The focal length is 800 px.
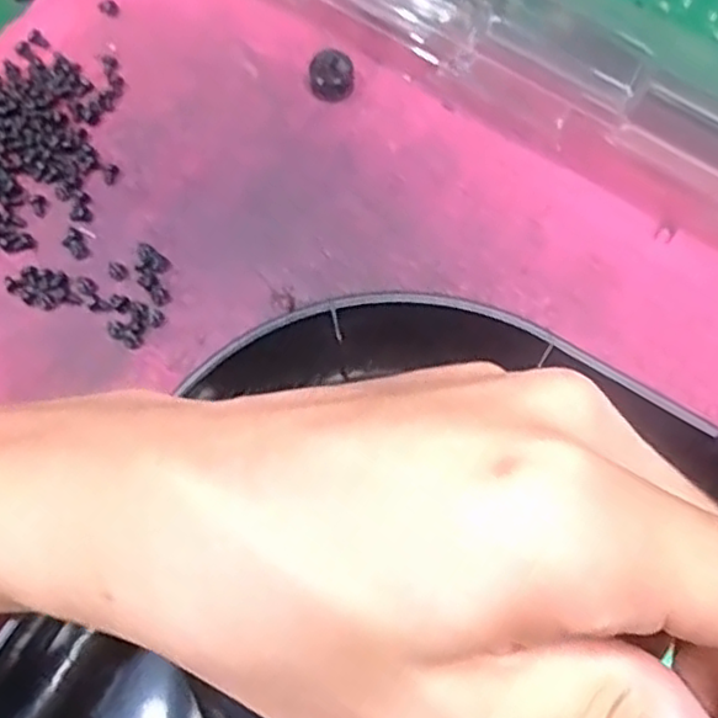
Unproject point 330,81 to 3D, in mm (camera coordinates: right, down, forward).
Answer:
(-9, -92, 265)

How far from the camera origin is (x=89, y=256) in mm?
251

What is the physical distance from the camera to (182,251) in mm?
254

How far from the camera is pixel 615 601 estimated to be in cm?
10.9

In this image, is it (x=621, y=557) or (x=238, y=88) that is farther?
(x=238, y=88)

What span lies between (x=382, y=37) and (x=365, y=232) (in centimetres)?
7.0

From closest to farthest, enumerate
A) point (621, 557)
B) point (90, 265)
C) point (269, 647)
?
point (621, 557) → point (269, 647) → point (90, 265)

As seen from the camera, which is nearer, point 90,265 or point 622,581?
point 622,581

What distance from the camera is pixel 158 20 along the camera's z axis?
27.4cm

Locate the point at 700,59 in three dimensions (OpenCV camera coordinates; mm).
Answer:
(104, -91, 243)

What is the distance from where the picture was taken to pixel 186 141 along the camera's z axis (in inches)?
10.32

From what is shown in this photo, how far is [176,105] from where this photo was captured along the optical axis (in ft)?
0.872

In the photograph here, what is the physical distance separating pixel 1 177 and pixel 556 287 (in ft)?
0.587

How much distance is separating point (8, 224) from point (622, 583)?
21.8cm

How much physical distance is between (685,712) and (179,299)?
178 millimetres

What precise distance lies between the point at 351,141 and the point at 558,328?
0.299 feet

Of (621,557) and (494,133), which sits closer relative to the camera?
(621,557)

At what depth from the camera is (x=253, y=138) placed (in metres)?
0.263

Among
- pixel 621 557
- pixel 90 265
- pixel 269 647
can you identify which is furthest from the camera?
pixel 90 265

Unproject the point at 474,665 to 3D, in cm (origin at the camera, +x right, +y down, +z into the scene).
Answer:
(1.9, 4.9, 12.8)

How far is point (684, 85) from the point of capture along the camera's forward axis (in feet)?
0.787

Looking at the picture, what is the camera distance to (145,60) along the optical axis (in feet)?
0.888
